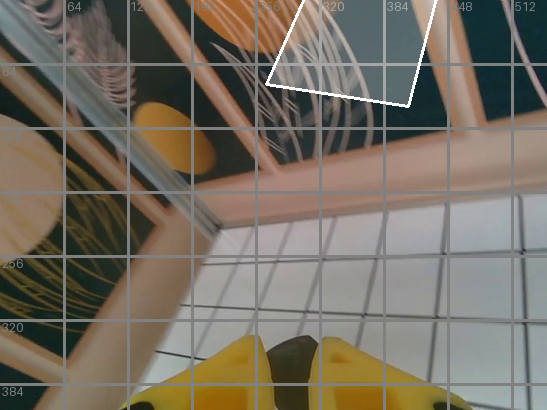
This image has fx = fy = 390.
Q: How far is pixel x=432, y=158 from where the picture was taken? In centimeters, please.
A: Approximately 59.3cm.
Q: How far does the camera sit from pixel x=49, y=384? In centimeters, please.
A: Approximately 64.1cm.
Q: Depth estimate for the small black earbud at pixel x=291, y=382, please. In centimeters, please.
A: Approximately 9.0cm.
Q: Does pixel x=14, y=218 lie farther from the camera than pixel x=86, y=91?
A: Nope.
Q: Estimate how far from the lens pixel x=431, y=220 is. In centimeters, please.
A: Approximately 59.8cm.
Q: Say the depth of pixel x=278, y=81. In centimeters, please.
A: Approximately 59.0cm.
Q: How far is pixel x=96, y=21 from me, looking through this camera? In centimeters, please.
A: Approximately 62.6cm.
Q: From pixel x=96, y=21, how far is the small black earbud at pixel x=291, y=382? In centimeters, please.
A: Approximately 69.2cm.
